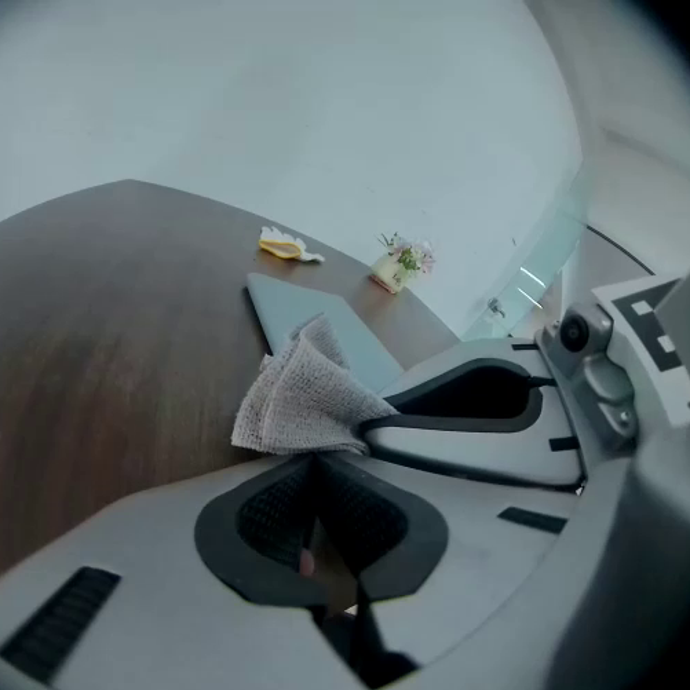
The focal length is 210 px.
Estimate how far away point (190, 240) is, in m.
0.26
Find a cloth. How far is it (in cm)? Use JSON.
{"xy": [303, 405], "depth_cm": 9.0}
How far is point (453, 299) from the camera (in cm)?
114.3
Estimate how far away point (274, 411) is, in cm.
8.4
